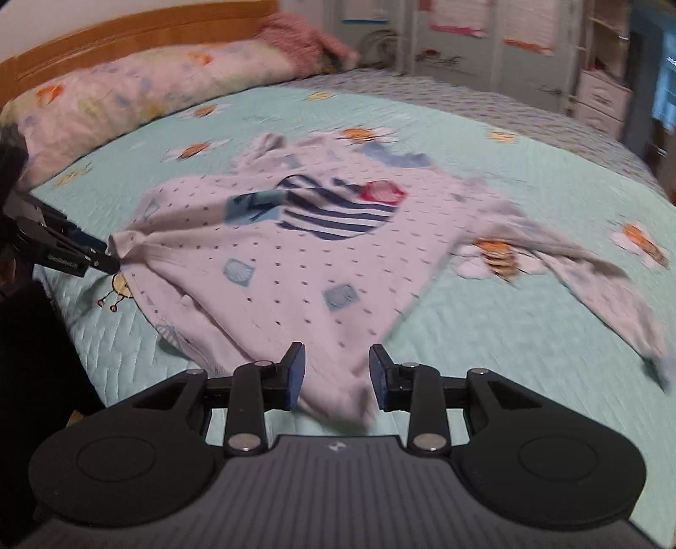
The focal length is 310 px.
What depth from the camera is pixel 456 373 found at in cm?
20.7

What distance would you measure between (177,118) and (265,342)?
927 millimetres

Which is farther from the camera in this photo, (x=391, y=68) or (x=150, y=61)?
(x=391, y=68)

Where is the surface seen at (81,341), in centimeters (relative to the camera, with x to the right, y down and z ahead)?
(-24.0, 6.0, 21.6)

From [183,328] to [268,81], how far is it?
1287mm

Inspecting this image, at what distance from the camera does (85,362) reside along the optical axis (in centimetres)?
20.3

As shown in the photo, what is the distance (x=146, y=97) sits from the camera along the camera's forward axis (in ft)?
2.44

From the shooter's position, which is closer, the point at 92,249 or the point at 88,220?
the point at 92,249

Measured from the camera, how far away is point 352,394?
191 mm

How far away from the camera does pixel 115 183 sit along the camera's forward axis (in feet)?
1.55

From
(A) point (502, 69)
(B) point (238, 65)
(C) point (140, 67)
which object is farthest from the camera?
(A) point (502, 69)

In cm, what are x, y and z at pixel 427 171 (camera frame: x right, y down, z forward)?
(13.1, -15.7, 43.9)

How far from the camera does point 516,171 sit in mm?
500

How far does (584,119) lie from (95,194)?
2613mm

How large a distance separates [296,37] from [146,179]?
1.21m

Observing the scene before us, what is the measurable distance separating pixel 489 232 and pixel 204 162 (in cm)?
48.0

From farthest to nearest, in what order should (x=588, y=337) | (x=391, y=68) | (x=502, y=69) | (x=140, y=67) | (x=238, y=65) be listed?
(x=391, y=68) > (x=502, y=69) > (x=238, y=65) > (x=140, y=67) > (x=588, y=337)

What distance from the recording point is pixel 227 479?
45 millimetres

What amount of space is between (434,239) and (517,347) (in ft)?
0.47

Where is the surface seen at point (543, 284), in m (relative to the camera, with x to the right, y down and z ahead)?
(0.211, 0.008, 0.279)

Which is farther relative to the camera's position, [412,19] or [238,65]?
[412,19]

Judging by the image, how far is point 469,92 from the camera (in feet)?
3.78

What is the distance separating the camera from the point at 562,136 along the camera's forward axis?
790 millimetres
